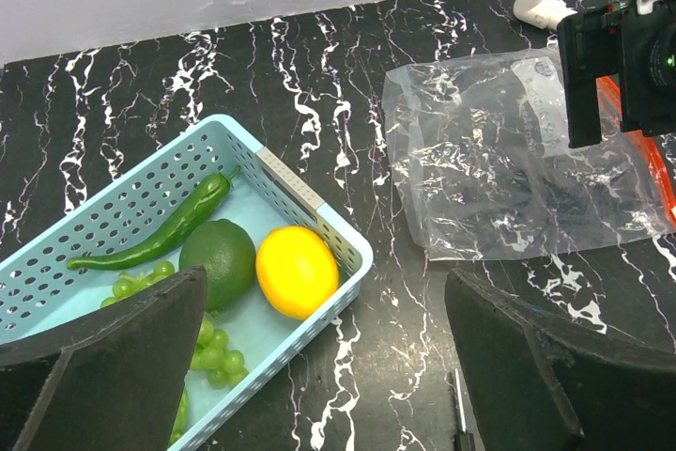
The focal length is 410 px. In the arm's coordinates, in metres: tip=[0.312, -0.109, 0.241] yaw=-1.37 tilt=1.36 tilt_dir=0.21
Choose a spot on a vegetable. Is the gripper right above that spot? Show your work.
Vegetable: pixel (207, 197)
Going straight down, the gripper lands at: (340, 370)
Offset right in the picture ≈ -0.128 m
Offset up in the picture ≈ 0.158 m
Picture right, in the arm's axes = (cos(yaw), sin(yaw)) = (cos(-1.37), sin(-1.37)) = (0.199, -0.980)
Picture up, in the arm's axes = (-sin(yaw), cos(yaw)) = (0.980, 0.199)
Move = offset right × picture right + offset up × picture up = -0.128 × (0.199, -0.980) + 0.158 × (0.980, 0.199) = (0.129, 0.157) m
Goal = tip + move = (0.312, -0.109) + (0.129, 0.157) = (0.441, 0.048) m
Length of the move = √(0.129² + 0.157²) = 0.203 m
Lined up (within 0.02 m)? 0.203 ≥ 0.02, so no
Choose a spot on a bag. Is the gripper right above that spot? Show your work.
Bag: pixel (511, 196)
Going straight down, the gripper lands at: (340, 370)
Offset right in the picture ≈ 0.176 m
Offset up in the picture ≈ 0.168 m
Picture right, in the arm's axes = (cos(yaw), sin(yaw)) = (cos(-1.37), sin(-1.37)) = (0.199, -0.980)
Picture up, in the arm's axes = (-sin(yaw), cos(yaw)) = (0.980, 0.199)
Move = offset right × picture right + offset up × picture up = 0.176 × (0.199, -0.980) + 0.168 × (0.980, 0.199) = (0.200, -0.139) m
Goal = tip + move = (0.312, -0.109) + (0.200, -0.139) = (0.512, -0.248) m
Length of the move = √(0.200² + (-0.139)²) = 0.244 m
Lined up (within 0.02 m)? 0.244 ≥ 0.02, so no
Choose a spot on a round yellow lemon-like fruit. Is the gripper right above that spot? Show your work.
Round yellow lemon-like fruit: pixel (295, 262)
Going straight down, the gripper lands at: (340, 370)
Offset right in the picture ≈ -0.035 m
Offset up in the picture ≈ 0.075 m
Picture right, in the arm's axes = (cos(yaw), sin(yaw)) = (cos(-1.37), sin(-1.37)) = (0.199, -0.980)
Picture up, in the arm's axes = (-sin(yaw), cos(yaw)) = (0.980, 0.199)
Move = offset right × picture right + offset up × picture up = -0.035 × (0.199, -0.980) + 0.075 × (0.980, 0.199) = (0.067, 0.049) m
Goal = tip + move = (0.312, -0.109) + (0.067, 0.049) = (0.379, -0.060) m
Length of the move = √(0.067² + 0.049²) = 0.083 m
Lined up (within 0.02 m)? 0.083 ≥ 0.02, so no
